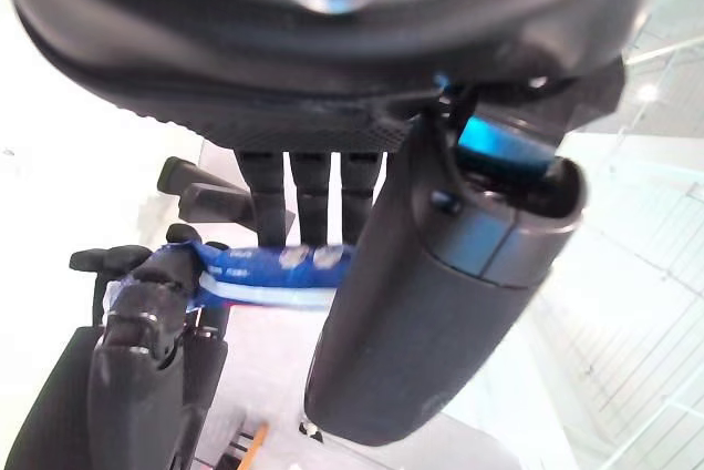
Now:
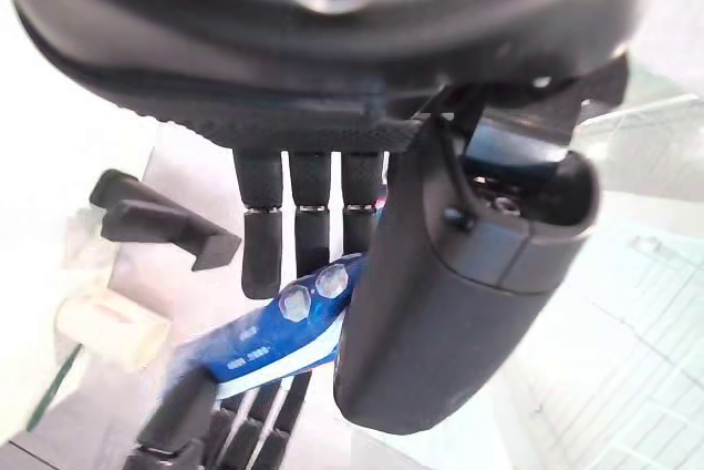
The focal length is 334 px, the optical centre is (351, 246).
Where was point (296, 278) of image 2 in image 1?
moved
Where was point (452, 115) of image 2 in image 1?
on the gripper
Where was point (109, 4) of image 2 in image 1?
on the gripper
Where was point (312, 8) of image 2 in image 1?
on the gripper
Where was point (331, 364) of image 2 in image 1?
moved
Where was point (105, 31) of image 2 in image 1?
on the gripper
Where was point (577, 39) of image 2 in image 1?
on the gripper
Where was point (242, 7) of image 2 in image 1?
on the gripper
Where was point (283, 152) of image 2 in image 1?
on the gripper
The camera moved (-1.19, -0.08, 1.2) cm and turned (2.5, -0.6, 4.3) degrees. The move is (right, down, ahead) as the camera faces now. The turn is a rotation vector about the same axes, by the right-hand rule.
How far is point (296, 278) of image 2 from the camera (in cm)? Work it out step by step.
Same point in image 1: it moved, so can't triangulate
Estimated depth: about 5.4 cm
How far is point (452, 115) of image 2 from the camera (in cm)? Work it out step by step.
Same point in image 1: it moves with the camera, so can't triangulate
Estimated depth: about 5.5 cm
